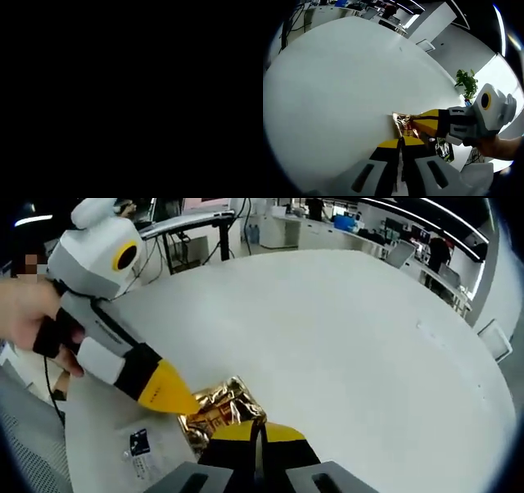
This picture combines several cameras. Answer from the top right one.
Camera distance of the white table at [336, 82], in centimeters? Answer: 11.7
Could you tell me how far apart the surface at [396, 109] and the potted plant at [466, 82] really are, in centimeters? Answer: 98.0
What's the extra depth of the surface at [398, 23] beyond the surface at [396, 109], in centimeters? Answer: 230.7
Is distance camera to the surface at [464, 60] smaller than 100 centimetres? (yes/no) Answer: no
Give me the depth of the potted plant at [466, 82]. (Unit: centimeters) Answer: 69.6
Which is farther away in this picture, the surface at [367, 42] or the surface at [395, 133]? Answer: surface at [367, 42]
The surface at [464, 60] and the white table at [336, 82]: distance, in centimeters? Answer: 306.4
